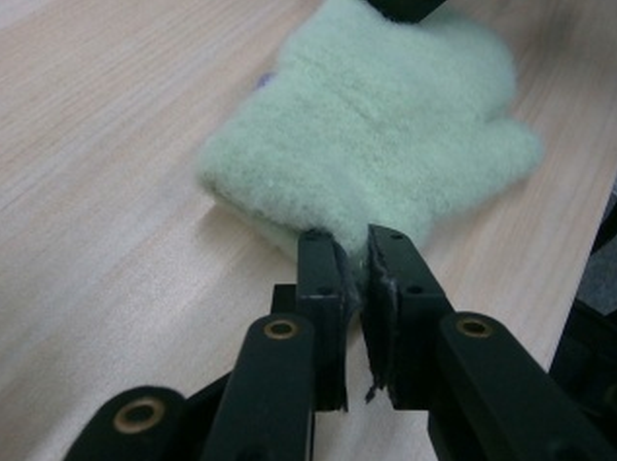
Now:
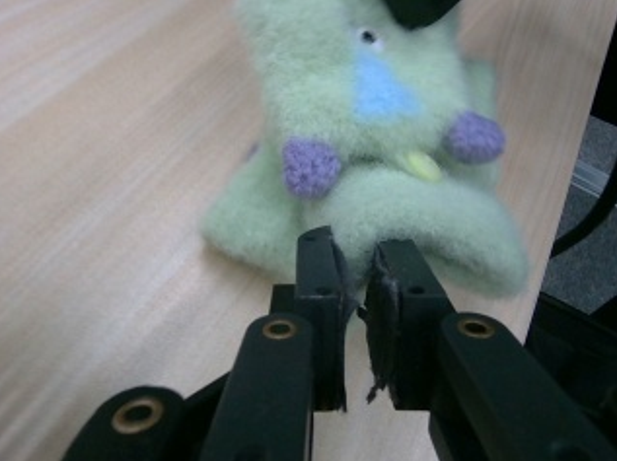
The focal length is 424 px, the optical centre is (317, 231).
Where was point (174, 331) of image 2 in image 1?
[142, 303]
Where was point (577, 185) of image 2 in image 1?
hidden
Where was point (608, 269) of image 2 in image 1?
out of view
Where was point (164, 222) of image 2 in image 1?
[142, 174]
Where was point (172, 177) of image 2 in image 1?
[156, 123]
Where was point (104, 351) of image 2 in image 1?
[55, 320]
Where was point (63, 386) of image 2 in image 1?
[1, 359]
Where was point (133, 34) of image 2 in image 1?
out of view
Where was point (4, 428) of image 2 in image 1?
out of view
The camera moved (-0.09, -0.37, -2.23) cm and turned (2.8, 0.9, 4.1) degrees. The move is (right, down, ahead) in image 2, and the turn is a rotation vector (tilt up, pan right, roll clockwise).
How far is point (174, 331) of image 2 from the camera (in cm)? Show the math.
Match in image 1: (142, 303)
Lens distortion: small
Corrected for the turn = (142, 303) rotated by (-2.8, -0.9, -4.1) degrees = (139, 338)
Disparity in x = 139 - 174 = -35 px
Pixels from centre = 139 - 317 = -178 px
Depth = (focal length * move right - pixels from centre * move ahead) / disparity = (424 * (-0.09) - (-178) * (-2.23)) / (-35) = (-38.16 - 396.94) / (-35) = -435.1 / (-35) = 12.4 cm
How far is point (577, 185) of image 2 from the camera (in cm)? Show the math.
Match in image 1: hidden, so can't triangulate
Depth by eye ≈ 107.1 cm
